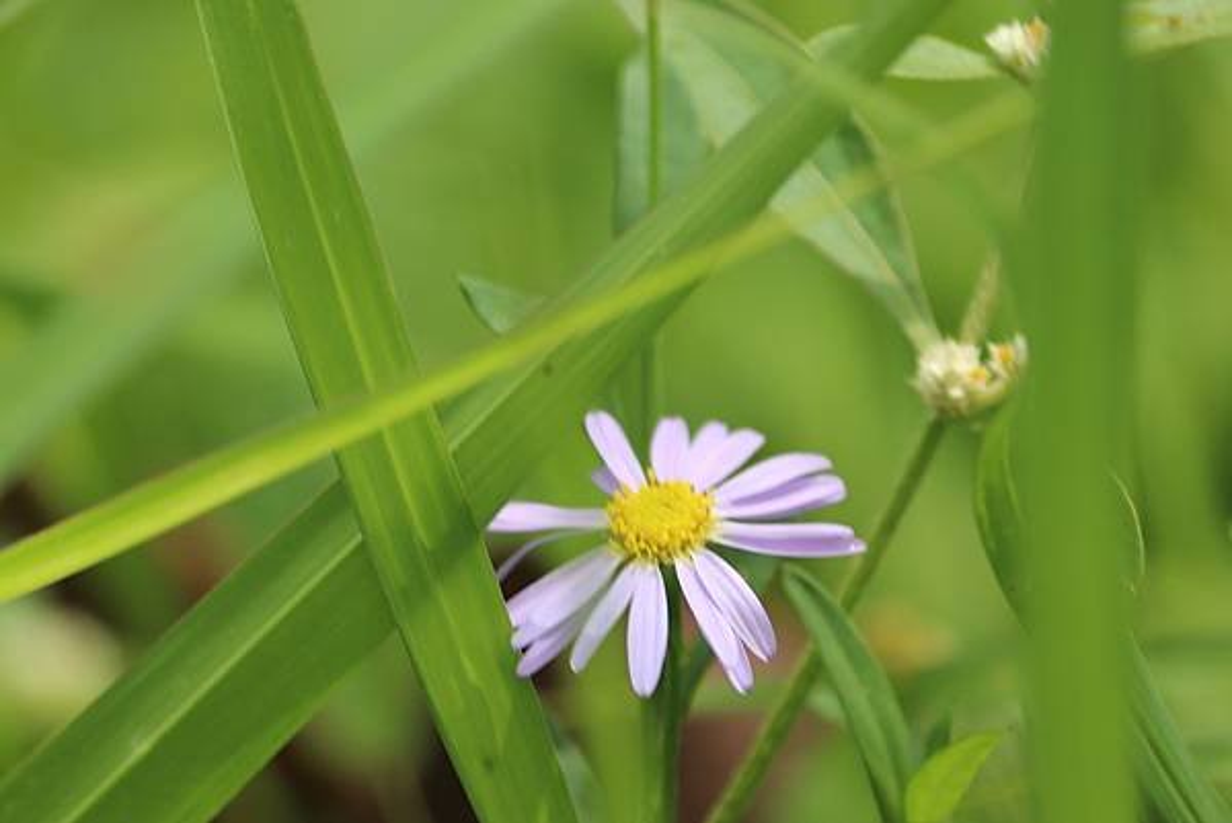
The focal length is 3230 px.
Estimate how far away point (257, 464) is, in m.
0.21
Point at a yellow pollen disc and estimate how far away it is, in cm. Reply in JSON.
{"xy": [660, 520], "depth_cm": 23.6}
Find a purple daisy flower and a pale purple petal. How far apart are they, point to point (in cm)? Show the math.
Purple daisy flower: pixel (670, 538), depth ~ 23.6 cm
Pale purple petal: pixel (789, 538), depth ~ 23.9 cm
Difference across the image ~ 0.9 cm
Depth difference = 23.9 - 23.6 = 0.3 cm
Total distance = sqrt(difference across the image**2 + depth difference**2) = sqrt(0.9**2 + 0.3**2) = 0.9 cm
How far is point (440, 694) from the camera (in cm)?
22.6
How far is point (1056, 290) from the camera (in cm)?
17.7
